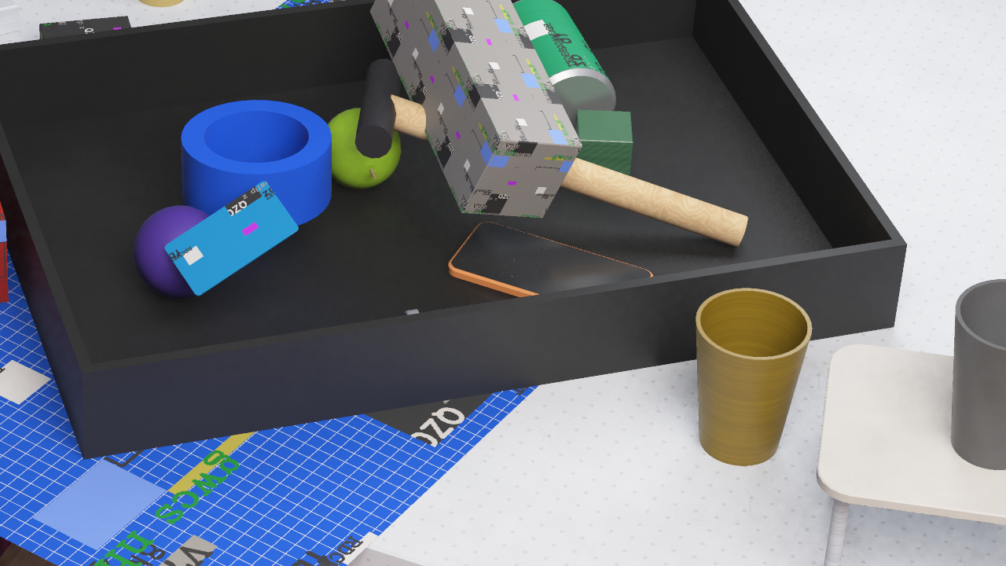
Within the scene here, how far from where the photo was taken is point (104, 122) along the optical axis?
268.9 cm

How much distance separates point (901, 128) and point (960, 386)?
569 mm

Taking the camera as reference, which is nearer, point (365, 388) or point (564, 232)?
point (365, 388)

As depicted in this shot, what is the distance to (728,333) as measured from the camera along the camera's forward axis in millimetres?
2415

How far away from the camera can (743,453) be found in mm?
2403

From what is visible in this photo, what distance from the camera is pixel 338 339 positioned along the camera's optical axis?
7.823 ft

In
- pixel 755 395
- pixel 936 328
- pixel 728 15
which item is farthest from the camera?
pixel 728 15

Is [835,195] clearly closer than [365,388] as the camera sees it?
No

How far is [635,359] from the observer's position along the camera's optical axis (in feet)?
8.149

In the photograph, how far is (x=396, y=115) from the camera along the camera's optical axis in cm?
255.6

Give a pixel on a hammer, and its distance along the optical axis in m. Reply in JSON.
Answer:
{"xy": [578, 179], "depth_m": 2.575}

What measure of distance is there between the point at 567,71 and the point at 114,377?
49.1cm

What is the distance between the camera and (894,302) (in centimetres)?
253.2

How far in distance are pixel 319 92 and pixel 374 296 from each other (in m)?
0.264

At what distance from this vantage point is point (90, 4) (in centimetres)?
282.6

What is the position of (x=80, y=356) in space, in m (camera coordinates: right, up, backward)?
(-0.283, -0.049, -2.345)

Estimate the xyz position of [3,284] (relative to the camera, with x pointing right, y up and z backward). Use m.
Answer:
(-0.356, -0.001, -2.497)

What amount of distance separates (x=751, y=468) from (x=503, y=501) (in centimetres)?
17.8

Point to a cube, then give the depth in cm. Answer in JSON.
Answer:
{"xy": [605, 138], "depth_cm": 263.9}
